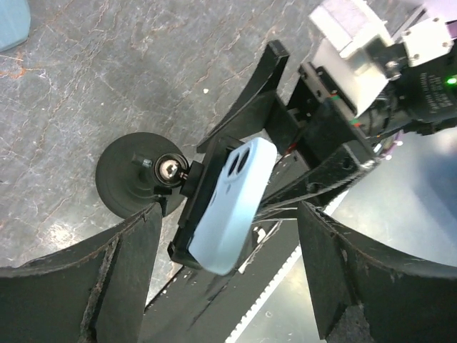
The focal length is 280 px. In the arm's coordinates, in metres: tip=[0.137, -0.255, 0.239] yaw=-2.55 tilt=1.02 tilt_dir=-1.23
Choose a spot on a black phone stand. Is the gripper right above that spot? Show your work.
Black phone stand: pixel (193, 197)
Where the gripper would land: (216, 206)
Offset right in the picture: about -0.007 m
Offset up in the picture: about 0.004 m
Picture right, in the arm's axes = (cos(yaw), sin(yaw)) = (cos(-2.55), sin(-2.55)) = (-0.830, -0.558)
Picture up, in the arm's axes = (-sin(yaw), cos(yaw)) = (0.558, -0.830)
Move = offset right * picture right + offset up * picture up = -0.007 * (-0.830, -0.558) + 0.004 * (0.558, -0.830) = (0.008, 0.001) m
Goal = tip + move = (0.137, -0.255) + (0.008, 0.001) = (0.145, -0.254) m
Distance to move = sqrt(0.008^2 + 0.001^2) = 0.008 m
Lined up (within 0.02 m)? 0.008 < 0.02, so yes
